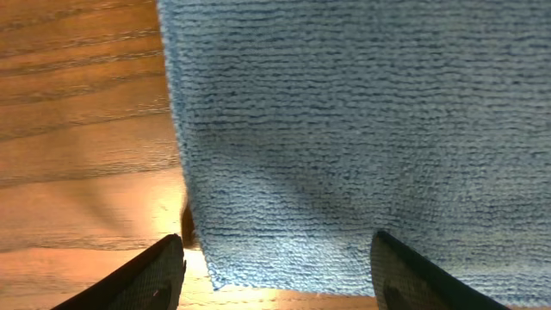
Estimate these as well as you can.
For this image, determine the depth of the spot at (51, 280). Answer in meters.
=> The depth is 0.109 m.
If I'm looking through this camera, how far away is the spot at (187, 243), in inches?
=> Approximately 3.9 in.
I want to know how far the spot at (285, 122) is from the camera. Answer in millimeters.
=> I'd estimate 83 mm.
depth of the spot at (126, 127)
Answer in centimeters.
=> About 8.7 cm.
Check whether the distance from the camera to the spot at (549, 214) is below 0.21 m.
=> yes
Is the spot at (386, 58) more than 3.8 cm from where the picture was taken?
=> yes
